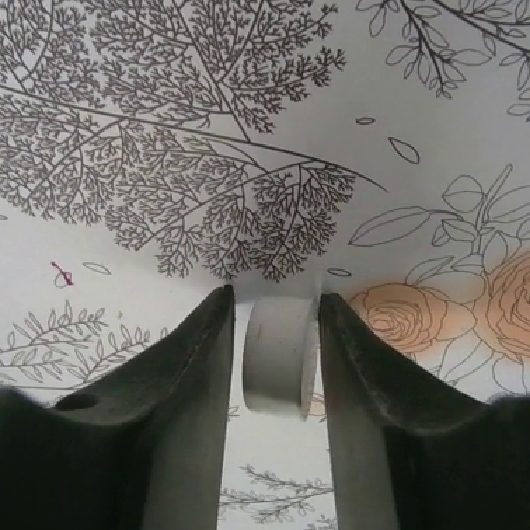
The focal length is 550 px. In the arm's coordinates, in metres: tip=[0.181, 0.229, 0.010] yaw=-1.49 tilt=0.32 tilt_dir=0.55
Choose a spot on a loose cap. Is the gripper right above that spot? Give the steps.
Loose cap: pixel (279, 358)
Where the gripper would land: (275, 302)
Error right in the image: about 0.004 m
Error up in the image: about -0.002 m
Image right, in the arm's axes = (cos(yaw), sin(yaw)) = (cos(-1.49), sin(-1.49)) = (0.081, -0.997)
Image up, in the arm's axes = (-sin(yaw), cos(yaw)) = (0.997, 0.081)
Move = error right * image right + error up * image up = 0.004 * (0.081, -0.997) + (-0.002) * (0.997, 0.081) = (-0.002, -0.004) m
Target = tip + move = (0.181, 0.229) + (-0.002, -0.004) = (0.179, 0.225) m
Length of the move = sqrt((-0.002)^2 + (-0.004)^2) = 0.004 m
Lined up (within 0.02 m)? 0.004 < 0.02, so yes
